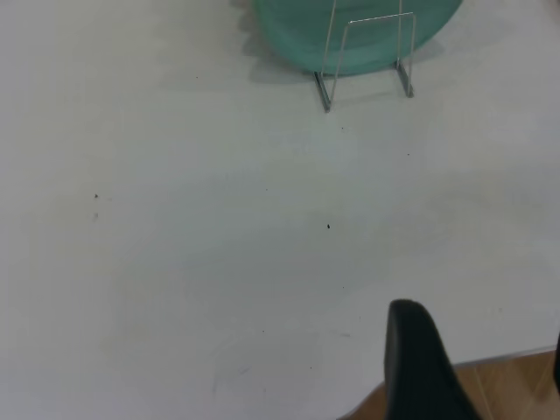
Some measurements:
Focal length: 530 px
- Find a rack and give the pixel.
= column 406, row 79
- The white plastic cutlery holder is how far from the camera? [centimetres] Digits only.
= not in the image
